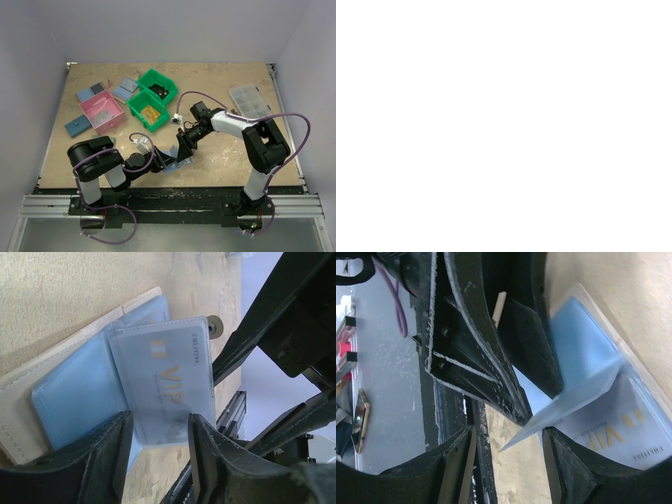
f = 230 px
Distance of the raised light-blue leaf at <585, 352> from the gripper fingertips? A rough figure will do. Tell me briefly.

83 mm.

